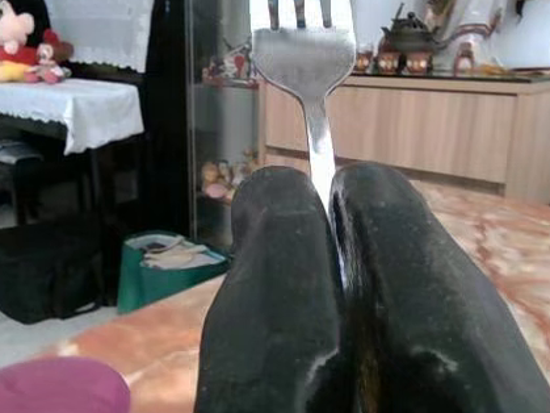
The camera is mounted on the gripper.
Now determine: point [105, 374] or point [450, 165], which is farther from the camera? point [450, 165]
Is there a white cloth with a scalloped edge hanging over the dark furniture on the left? Yes, there is.
In this picture, how far from the camera is point [448, 120]? Round it. 39 inches
How far off is the fork near [299, 32] from point [448, 120]? Round it. 36 inches
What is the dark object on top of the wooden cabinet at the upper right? A dark teapot or kettle
How far is the fork near [299, 32] from where the picture was taken? Round it. 5 inches
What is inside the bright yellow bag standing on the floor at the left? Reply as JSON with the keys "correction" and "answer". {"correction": "The bag on the floor at the left is green, not yellow.", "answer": "Some pale, crumpled items that can't be made out clearly."}
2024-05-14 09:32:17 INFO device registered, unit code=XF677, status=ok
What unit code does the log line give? XF677
